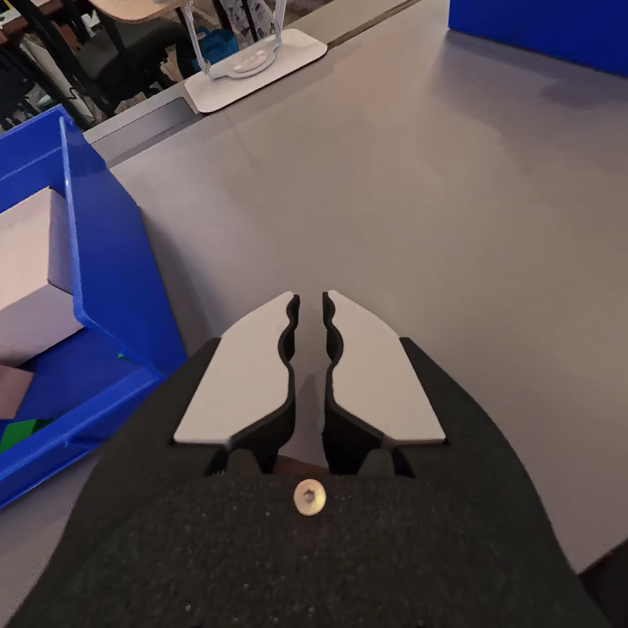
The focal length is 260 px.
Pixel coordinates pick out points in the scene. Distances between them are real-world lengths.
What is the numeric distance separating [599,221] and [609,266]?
0.040 meters

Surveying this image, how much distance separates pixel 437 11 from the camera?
39.2 cm

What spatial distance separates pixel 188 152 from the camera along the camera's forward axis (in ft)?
1.193

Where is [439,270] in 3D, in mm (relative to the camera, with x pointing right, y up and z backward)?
(95, 32, -199)

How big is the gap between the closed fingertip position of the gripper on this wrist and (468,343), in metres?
0.109

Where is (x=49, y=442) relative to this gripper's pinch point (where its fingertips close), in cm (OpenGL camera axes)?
(-14.5, -8.1, -0.3)

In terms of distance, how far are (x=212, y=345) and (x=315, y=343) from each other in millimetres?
110

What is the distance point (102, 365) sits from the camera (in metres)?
0.223

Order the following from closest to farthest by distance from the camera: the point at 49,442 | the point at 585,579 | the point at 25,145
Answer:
the point at 585,579, the point at 49,442, the point at 25,145

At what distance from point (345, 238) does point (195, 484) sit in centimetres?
21.3

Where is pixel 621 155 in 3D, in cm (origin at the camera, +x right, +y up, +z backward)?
(24.4, 12.5, -20.9)

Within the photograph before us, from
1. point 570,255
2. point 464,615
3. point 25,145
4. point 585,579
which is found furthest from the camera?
point 25,145

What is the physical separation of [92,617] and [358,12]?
706mm

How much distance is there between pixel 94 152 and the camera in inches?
10.64

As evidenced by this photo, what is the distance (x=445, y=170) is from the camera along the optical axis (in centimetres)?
24.4

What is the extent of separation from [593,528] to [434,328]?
0.116 meters

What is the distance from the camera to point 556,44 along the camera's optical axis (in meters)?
0.276

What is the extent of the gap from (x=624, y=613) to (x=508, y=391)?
92mm

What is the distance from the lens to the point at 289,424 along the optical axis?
75 mm

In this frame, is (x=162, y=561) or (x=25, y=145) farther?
(x=25, y=145)

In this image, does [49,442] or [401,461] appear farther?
[49,442]

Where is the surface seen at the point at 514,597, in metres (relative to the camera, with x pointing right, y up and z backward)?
(0.029, -0.041, -0.038)

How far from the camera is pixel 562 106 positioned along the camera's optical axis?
0.248 m

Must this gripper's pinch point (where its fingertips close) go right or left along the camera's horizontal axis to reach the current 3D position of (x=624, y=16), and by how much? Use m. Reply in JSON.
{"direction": "right", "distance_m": 0.268}

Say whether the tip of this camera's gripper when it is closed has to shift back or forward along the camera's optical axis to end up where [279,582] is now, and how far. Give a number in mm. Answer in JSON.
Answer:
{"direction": "back", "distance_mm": 103}

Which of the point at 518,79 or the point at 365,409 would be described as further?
the point at 518,79

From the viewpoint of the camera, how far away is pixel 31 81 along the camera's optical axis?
1.694 metres
